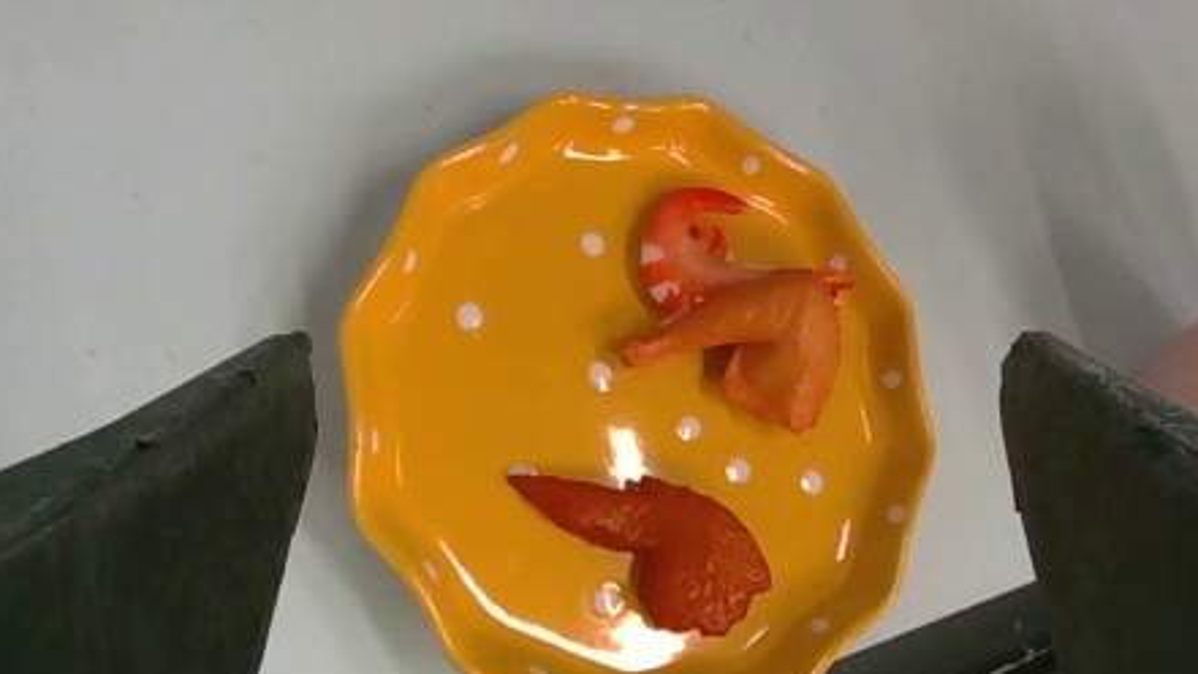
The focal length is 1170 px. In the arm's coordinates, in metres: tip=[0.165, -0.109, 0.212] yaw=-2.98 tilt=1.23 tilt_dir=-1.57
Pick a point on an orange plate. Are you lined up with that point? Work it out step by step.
Orange plate: pixel (495, 308)
Spot straight below the gripper: (372, 498)
Error right in the image ≈ 0.035 m
Error up in the image ≈ 0.059 m
Image right, in the arm's axes = (cos(yaw), sin(yaw)) = (cos(-2.98), sin(-2.98)) = (-0.987, -0.161)
Image up, in the arm's axes = (-sin(yaw), cos(yaw)) = (0.161, -0.987)
Move = error right · image right + error up · image up = 0.035 · (-0.987, -0.161) + 0.059 · (0.161, -0.987) = (-0.025, -0.064) m
Target = tip + move = (0.165, -0.109) + (-0.025, -0.064) = (0.140, -0.173) m
Distance to move = √((-0.025)² + (-0.064)²) = 0.069 m
Lined up (within 0.02 m)? 0.069 ≥ 0.02, so no
